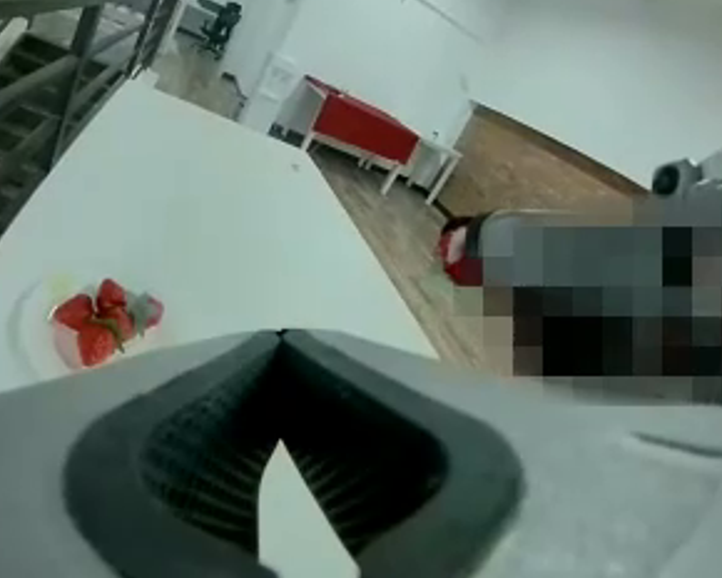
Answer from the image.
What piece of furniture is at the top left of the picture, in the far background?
A dark office chair
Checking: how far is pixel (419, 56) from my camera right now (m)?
3.87 m
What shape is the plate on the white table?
Round
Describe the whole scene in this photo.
A gripper's dark, ribbed jaws fill the bottom of the view, in front of a white table with some red fruit on a plate. Behind it is a room with white walls, a wooden-looking floor, and a white table with a red panel or cloth. A patch on the right side of the picture has been pixelated.
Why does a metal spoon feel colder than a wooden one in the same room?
Metal conducts heat away from your hand faster than wood does.
